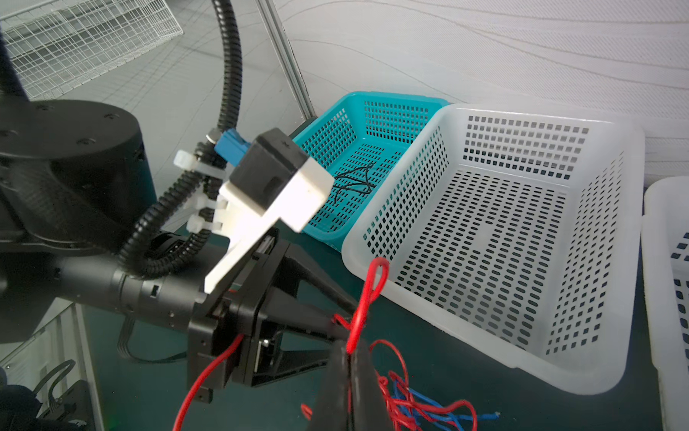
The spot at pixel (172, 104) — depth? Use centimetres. Seen from the camera, the spot at pixel (172, 104) lies at a depth of 59.2 cm.
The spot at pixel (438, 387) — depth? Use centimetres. Seen from the camera, the spot at pixel (438, 387) lies at a depth of 29.7 cm.
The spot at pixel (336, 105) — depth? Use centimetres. Seen from the camera, the spot at pixel (336, 105) lies at a depth of 59.4 cm.
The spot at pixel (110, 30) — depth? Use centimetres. Seen from the camera, the spot at pixel (110, 30) lies at a depth of 47.4 cm.
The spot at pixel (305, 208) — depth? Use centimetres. Seen from the camera, the spot at pixel (305, 208) lies at a depth of 13.1 cm.
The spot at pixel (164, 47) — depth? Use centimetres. Seen from the camera, the spot at pixel (164, 47) lies at a depth of 54.8 cm.
